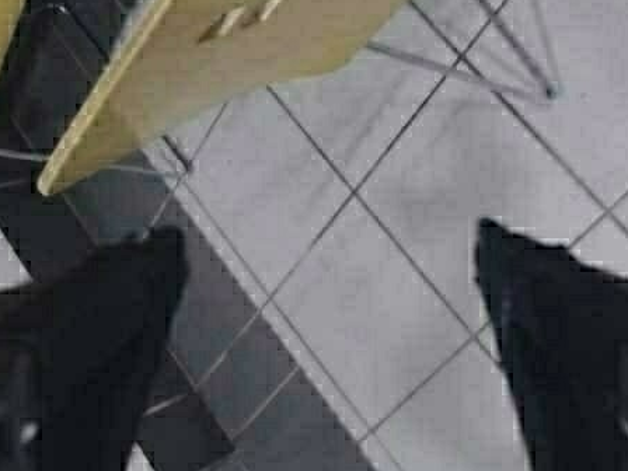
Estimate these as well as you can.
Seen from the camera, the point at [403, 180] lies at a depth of 1.27 metres.
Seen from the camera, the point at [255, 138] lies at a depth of 1.42 metres.
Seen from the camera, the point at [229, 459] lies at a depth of 1.64 metres.
